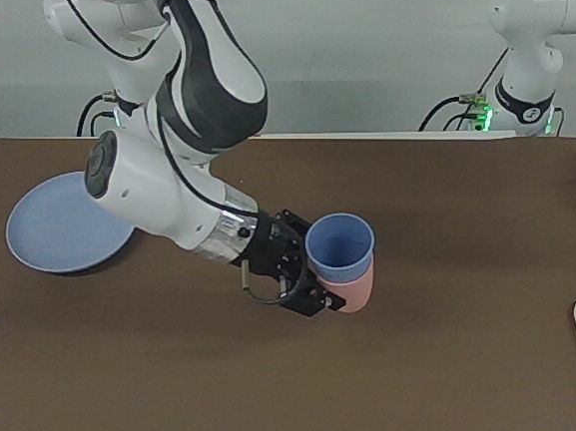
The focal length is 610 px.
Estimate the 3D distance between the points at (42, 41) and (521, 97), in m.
1.329
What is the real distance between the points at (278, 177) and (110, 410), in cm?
52.0
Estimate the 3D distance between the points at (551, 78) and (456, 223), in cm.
39.1
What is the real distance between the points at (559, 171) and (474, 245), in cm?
26.0
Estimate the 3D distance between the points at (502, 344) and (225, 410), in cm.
44.7
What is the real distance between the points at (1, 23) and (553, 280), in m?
1.603
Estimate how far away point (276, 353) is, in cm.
96.6
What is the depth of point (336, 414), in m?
0.908
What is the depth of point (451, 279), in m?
1.052
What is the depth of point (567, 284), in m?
1.043
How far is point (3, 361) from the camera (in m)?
0.949
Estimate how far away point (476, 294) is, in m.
1.035
